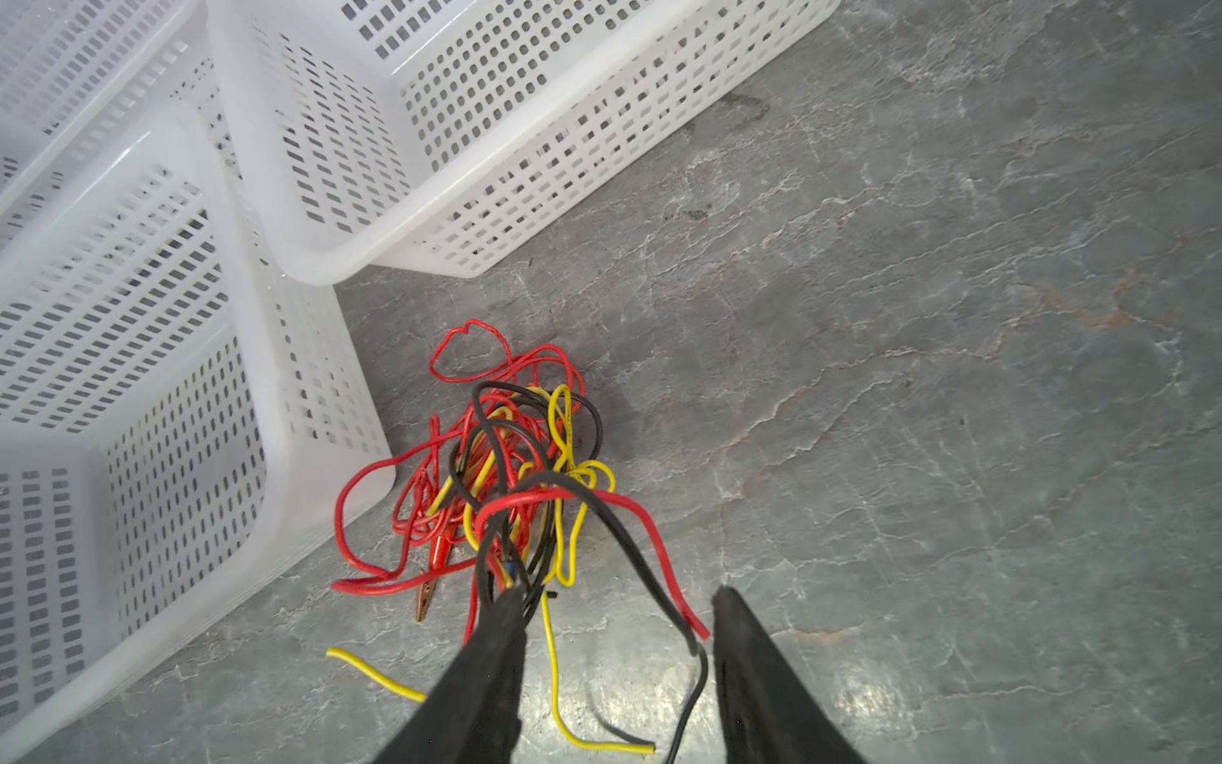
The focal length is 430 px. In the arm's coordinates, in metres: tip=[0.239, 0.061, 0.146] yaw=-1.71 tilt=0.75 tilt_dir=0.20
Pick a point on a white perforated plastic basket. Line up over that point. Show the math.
White perforated plastic basket: pixel (426, 123)
Spot straight below the gripper: (691, 534)
Gap right in the picture ≈ -0.184 m
Gap up in the picture ≈ 0.268 m
Picture right, in the arm's axes = (cos(yaw), sin(yaw)) = (cos(-1.71), sin(-1.71)) = (-0.139, -0.990)
Picture up, in the arm's axes = (-sin(yaw), cos(yaw)) = (0.990, -0.139)
Move = gap right × picture right + gap up × picture up = -0.184 × (-0.139, -0.990) + 0.268 × (0.990, -0.139) = (0.291, 0.145) m
New position = tip + move = (0.239, 0.061) + (0.291, 0.145) = (0.530, 0.206) m
Distance to move = √(0.291² + 0.145²) = 0.325 m
Lined up before the move (within 0.02 m)? 0.325 ≥ 0.02, so no
